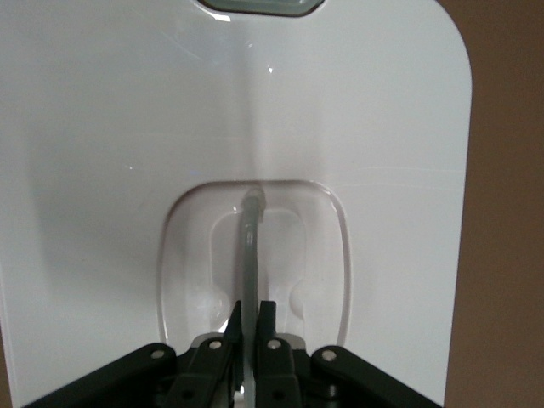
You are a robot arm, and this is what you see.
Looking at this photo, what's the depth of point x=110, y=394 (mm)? approx. 93 millimetres
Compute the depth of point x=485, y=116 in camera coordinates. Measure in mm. approx. 351 millimetres
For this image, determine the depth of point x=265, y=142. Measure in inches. approx. 7.2 inches
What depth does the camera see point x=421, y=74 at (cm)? approx. 17.7 centimetres
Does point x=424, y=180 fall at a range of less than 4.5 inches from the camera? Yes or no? no
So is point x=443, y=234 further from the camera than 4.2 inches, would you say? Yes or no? yes
